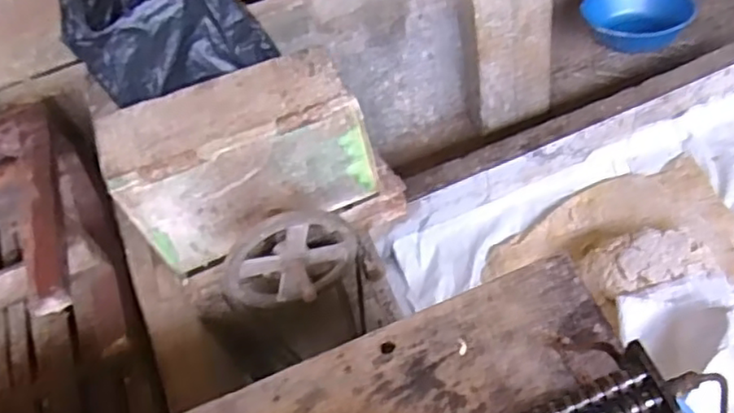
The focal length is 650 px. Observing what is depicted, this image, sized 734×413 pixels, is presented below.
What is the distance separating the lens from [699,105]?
1.895m

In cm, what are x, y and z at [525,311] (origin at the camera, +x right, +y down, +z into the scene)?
(19.4, 12.9, 77.4)

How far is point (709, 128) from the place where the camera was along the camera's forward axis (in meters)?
1.927

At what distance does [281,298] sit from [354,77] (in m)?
1.011

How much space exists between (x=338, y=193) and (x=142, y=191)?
290 mm

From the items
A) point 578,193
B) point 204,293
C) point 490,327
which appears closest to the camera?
point 490,327

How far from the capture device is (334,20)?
181.3cm

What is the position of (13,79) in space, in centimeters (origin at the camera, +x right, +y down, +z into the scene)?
(-76.7, -28.5, 171.1)

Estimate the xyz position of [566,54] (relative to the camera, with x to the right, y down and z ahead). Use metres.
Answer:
(0.741, -0.571, 2.343)

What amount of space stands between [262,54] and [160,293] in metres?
0.420

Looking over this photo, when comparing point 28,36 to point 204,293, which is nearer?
point 204,293

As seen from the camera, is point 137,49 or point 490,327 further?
point 137,49

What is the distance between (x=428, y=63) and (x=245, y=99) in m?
1.081

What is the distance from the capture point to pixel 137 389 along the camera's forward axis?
126.8 centimetres

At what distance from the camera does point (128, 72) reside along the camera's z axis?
3.507 ft

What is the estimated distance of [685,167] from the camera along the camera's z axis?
6.110ft

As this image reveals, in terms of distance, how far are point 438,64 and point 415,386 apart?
4.716ft

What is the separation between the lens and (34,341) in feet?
4.657

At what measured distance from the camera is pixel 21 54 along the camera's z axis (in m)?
1.697

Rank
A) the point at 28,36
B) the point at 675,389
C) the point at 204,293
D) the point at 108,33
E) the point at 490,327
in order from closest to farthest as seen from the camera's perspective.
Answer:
the point at 675,389 → the point at 490,327 → the point at 108,33 → the point at 204,293 → the point at 28,36

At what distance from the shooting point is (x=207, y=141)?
98.5 cm

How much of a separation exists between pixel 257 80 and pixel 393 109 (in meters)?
1.081

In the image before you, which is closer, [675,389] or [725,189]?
[675,389]
